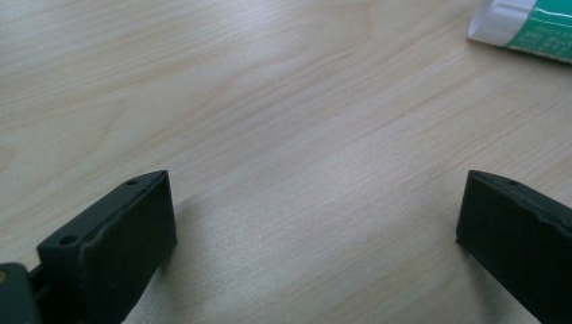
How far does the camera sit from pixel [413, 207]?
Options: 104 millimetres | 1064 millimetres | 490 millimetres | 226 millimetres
104 millimetres
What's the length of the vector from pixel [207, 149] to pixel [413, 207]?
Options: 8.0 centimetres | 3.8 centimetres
8.0 centimetres
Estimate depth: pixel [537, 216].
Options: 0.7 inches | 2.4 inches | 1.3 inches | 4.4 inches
2.4 inches
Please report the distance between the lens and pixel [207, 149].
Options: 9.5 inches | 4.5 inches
4.5 inches
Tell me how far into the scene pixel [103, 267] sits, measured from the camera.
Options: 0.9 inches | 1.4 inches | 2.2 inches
2.2 inches
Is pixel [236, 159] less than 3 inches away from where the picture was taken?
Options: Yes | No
No
